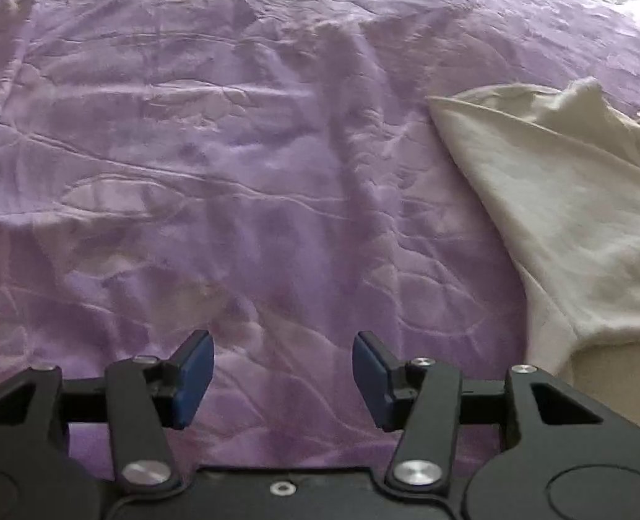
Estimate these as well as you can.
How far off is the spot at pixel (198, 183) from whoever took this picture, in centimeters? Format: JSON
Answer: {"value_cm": 25.6}
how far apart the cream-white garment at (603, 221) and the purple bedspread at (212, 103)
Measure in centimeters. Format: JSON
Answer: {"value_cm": 27.6}
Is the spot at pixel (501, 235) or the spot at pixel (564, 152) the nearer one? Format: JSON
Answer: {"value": "spot at pixel (501, 235)"}
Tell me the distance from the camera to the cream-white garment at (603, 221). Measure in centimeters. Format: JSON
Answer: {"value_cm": 26.7}
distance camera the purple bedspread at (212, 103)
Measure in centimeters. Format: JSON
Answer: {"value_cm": 30.3}
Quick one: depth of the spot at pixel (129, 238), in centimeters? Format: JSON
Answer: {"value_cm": 22.9}
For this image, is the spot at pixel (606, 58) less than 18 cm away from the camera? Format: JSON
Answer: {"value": false}
